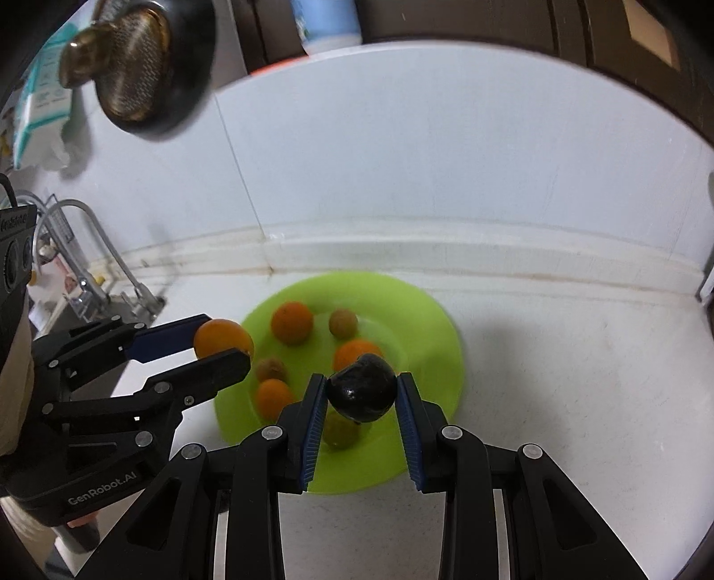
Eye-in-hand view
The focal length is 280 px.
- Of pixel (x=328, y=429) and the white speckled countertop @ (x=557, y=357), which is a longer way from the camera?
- My answer is the white speckled countertop @ (x=557, y=357).
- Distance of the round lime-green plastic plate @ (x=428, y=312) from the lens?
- Roughly 24.4 cm from the viewpoint.
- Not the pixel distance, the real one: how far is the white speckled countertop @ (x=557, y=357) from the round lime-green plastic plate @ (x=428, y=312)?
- Looks like 13.5 cm.
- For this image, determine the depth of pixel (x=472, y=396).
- I'd say 20.1 cm.
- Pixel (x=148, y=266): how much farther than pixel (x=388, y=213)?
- 13.2 cm more distance.
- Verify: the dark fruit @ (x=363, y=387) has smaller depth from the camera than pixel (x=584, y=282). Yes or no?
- yes
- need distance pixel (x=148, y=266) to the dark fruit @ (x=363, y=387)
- The distance is about 52.5 cm.
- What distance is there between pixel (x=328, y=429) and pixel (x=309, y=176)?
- Around 24.0 cm, point to point.
